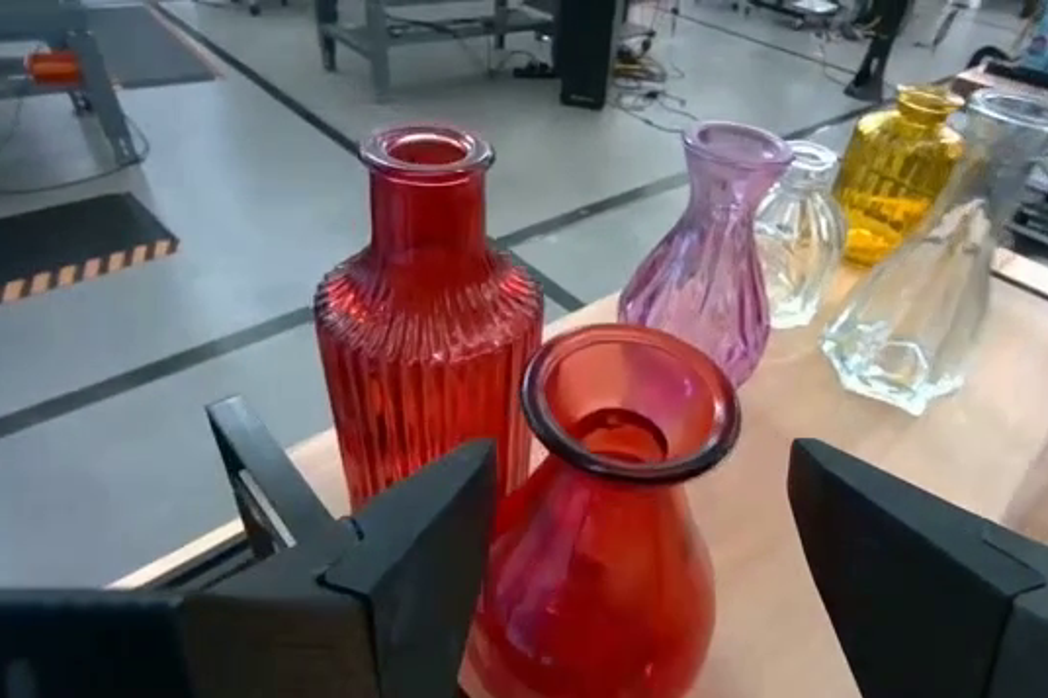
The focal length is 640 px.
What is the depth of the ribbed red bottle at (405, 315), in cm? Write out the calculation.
Actual span ~ 5.6 cm
Opposite edges: (316, 324), (542, 303)
Span in the image = sqrt((542 - 316)**2 + (324 - 303)**2) = 227 px
Distance from the camera = focal length * actual span / span in the image = 640 * 5.6 / 227 = 15.8 cm
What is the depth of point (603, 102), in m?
3.360
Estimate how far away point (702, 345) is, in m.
0.231
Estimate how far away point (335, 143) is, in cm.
267.5
